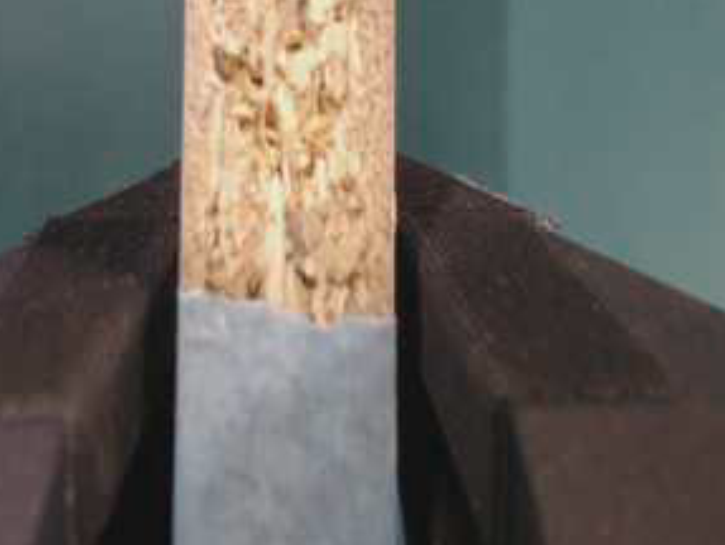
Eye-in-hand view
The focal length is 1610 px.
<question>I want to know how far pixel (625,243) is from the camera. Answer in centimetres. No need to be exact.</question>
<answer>6 cm.</answer>
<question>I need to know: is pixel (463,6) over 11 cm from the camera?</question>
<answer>No.</answer>
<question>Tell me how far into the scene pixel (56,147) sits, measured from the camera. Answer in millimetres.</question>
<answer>62 mm.</answer>
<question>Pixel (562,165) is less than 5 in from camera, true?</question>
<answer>Yes.</answer>
